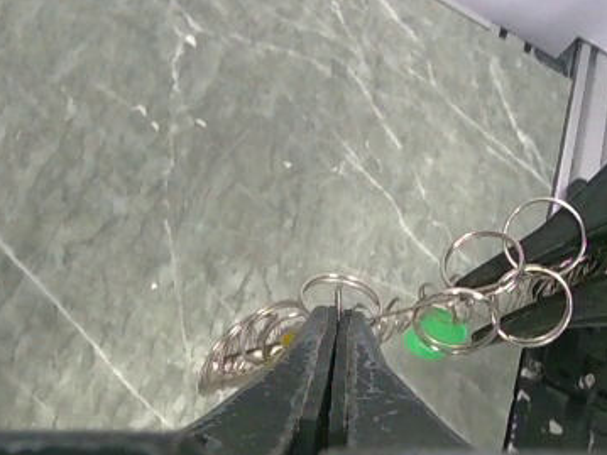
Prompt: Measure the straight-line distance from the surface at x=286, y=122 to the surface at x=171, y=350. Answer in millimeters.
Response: Estimated: 196 mm.

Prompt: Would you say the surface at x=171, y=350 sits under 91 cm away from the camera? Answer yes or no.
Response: yes

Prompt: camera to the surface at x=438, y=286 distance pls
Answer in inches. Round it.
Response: The surface at x=438, y=286 sits about 19 in away.

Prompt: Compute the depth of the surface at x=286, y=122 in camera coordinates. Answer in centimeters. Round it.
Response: Approximately 50 cm.

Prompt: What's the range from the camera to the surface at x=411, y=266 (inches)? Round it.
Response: Approximately 19 in.

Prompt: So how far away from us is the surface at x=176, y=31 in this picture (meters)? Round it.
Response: It's about 0.51 m away.

